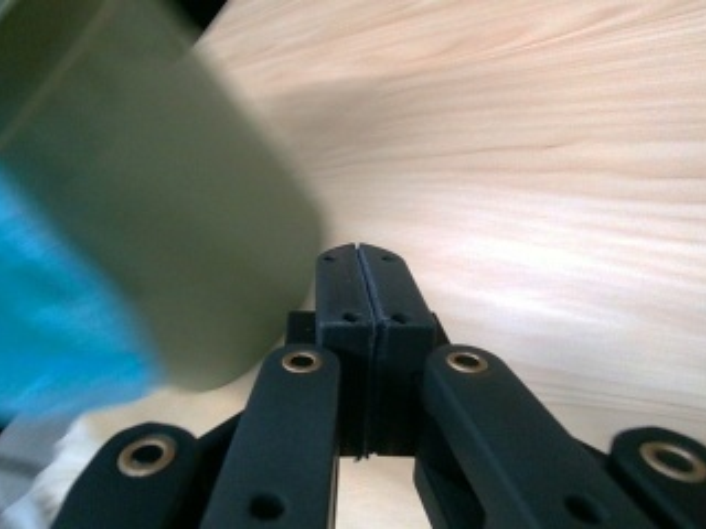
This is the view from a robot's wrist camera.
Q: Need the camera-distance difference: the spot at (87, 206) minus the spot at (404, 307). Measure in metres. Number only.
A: 0.091
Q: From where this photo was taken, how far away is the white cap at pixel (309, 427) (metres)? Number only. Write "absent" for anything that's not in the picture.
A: absent
